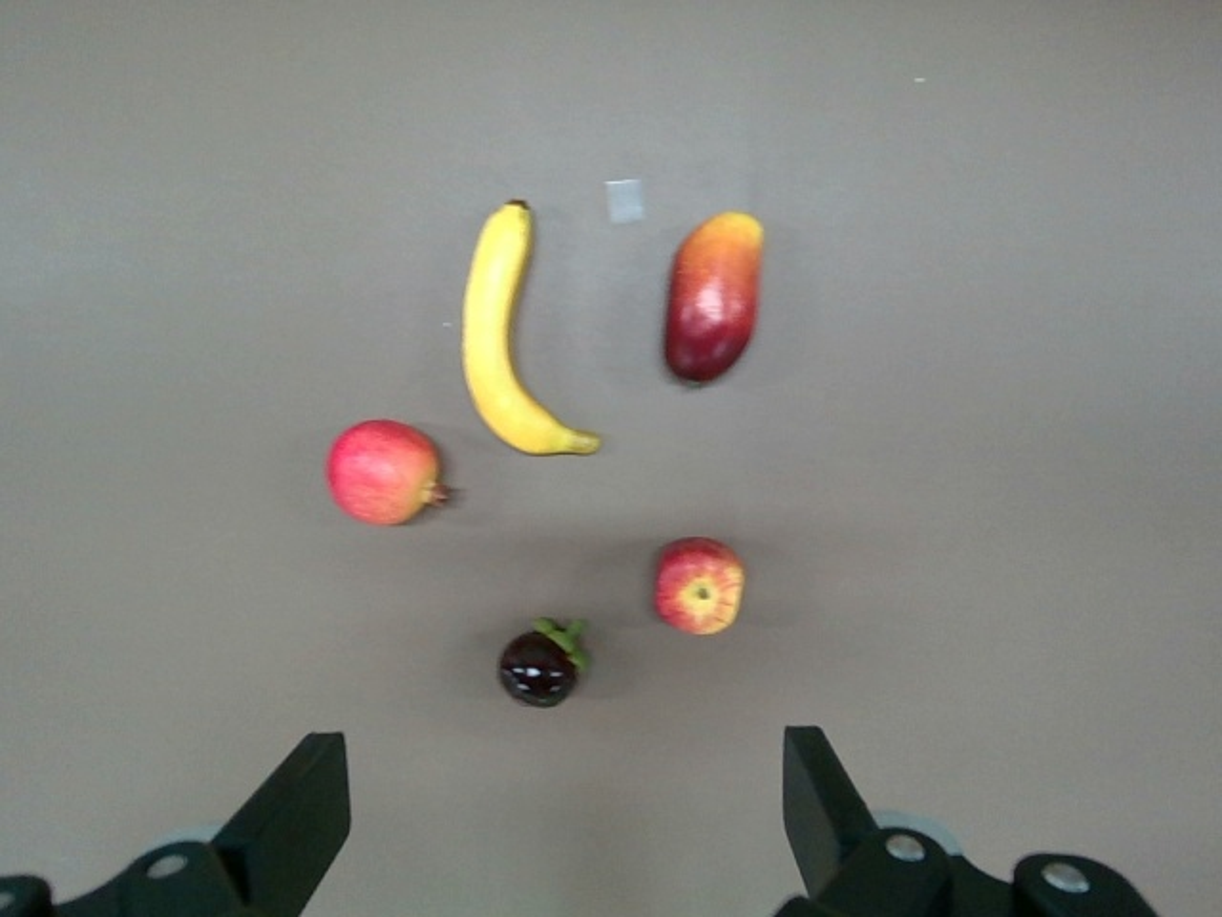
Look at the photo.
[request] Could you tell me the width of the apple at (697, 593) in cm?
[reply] The real width of the apple at (697, 593) is roughly 6.1 cm.
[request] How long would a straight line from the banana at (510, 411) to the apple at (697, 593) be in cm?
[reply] The actual distance between the banana at (510, 411) and the apple at (697, 593) is close to 18.8 cm.
